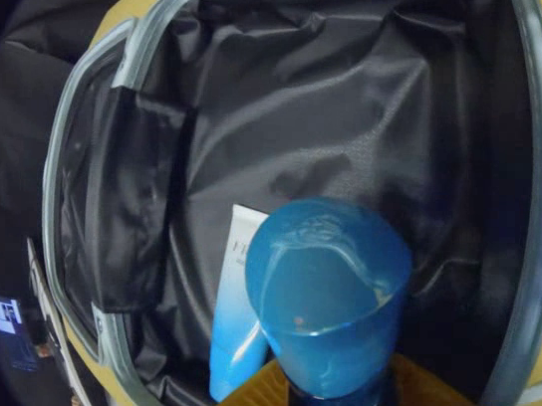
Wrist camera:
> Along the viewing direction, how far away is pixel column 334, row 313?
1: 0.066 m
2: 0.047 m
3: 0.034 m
1: 0.066 m
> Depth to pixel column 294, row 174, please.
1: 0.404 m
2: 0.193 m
2: 0.193 m
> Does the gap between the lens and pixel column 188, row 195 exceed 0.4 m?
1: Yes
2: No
2: No
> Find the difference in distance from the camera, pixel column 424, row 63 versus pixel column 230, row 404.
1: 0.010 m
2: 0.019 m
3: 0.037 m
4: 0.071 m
4: 0.071 m
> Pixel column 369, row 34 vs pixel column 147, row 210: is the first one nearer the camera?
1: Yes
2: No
1: Yes
